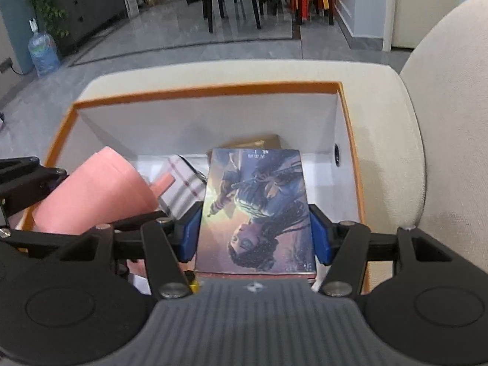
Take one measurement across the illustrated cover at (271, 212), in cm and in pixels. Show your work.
Actual span ≈ 4.8 cm
Endpoints: (202, 211), (309, 214)
Span in the image = sqrt((309 - 202)^2 + (214 - 211)^2) = 107 px
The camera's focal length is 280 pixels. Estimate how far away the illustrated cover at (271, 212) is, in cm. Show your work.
Depth = focal length * actual span / span in the image = 280 * 4.8 / 107 = 12.6 cm
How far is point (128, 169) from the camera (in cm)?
15.9
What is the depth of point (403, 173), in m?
0.299
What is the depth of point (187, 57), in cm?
170.4
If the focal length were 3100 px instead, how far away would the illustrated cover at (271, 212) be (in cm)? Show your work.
Depth = focal length * actual span / span in the image = 3100 * 4.8 / 107 = 139.1 cm
